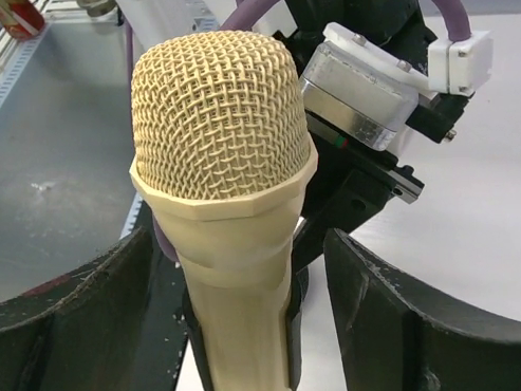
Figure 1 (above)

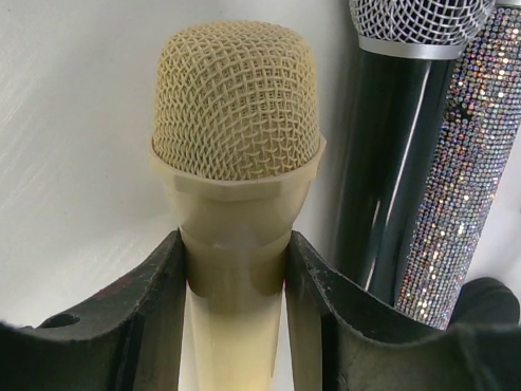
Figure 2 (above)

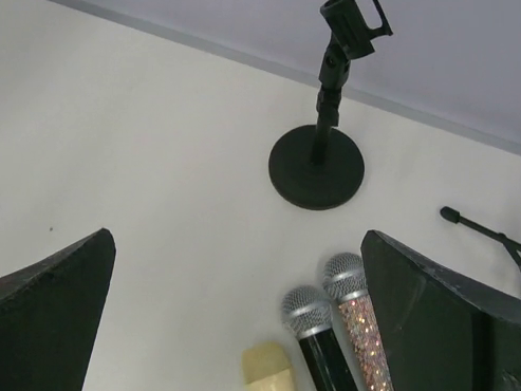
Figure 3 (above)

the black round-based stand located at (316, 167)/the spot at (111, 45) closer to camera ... the black round-based stand located at (316, 167)
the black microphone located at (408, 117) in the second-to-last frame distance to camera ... 151 mm
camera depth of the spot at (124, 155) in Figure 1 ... 621 mm
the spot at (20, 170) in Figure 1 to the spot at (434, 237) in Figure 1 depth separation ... 165 mm
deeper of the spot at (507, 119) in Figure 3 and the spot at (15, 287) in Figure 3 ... the spot at (507, 119) in Figure 3
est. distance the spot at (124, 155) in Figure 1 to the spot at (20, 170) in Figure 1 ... 179 mm
